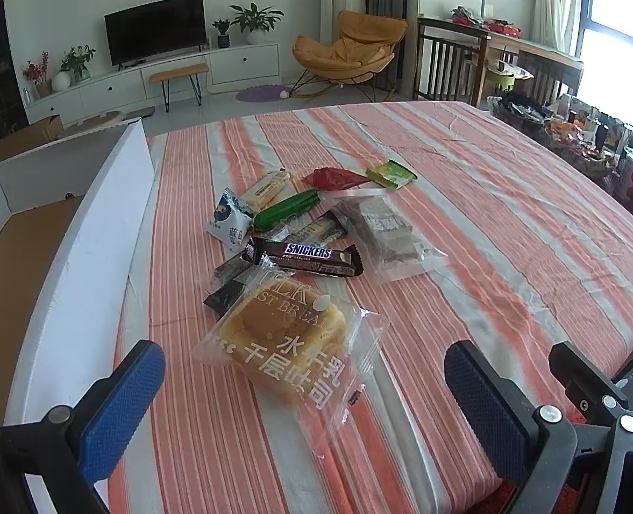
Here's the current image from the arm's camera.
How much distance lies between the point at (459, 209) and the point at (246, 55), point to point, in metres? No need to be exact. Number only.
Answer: 2.68
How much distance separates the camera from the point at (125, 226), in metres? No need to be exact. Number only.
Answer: 0.32
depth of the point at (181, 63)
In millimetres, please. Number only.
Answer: 2220
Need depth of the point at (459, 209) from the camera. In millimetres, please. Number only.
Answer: 405
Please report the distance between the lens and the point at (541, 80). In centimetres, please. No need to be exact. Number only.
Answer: 229
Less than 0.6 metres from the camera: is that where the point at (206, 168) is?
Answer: Yes.
